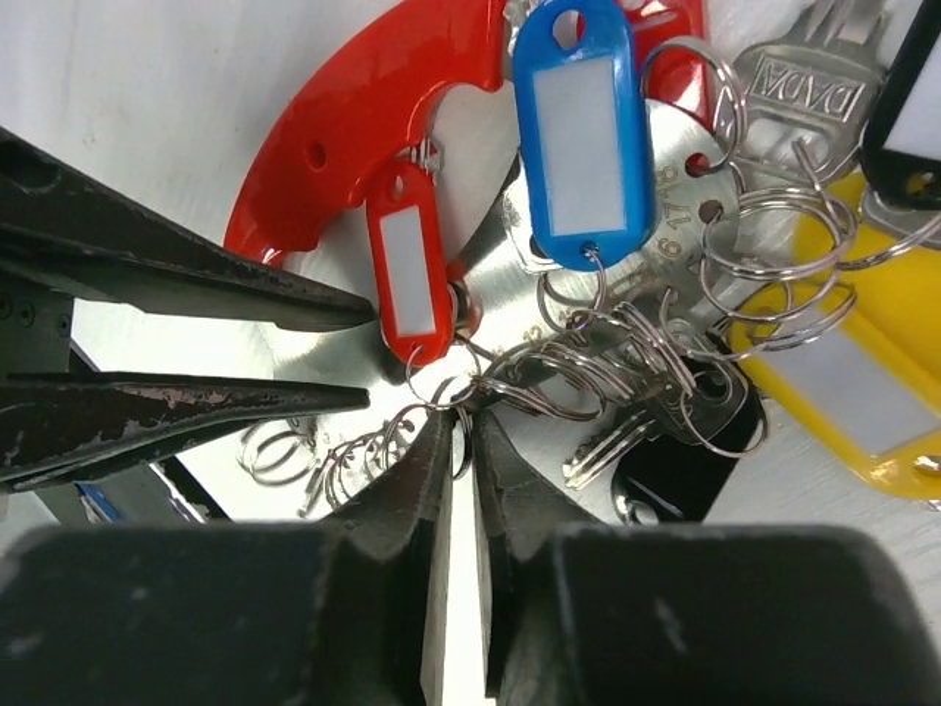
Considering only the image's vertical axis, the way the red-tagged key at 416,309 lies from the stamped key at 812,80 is down.
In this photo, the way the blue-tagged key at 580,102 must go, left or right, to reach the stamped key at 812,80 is right.
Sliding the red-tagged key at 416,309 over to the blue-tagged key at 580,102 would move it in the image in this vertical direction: up.
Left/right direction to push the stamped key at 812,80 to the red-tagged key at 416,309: left.
